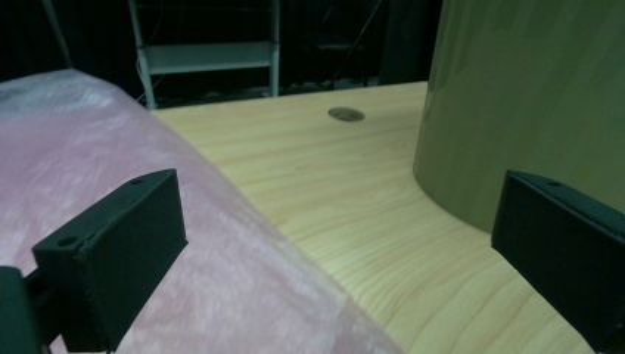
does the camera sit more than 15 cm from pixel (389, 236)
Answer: yes
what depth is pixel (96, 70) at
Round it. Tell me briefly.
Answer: Pixel (96, 70) sits about 171 cm away.
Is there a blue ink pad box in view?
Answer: no
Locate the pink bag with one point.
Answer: (74, 133)
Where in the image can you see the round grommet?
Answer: (344, 114)
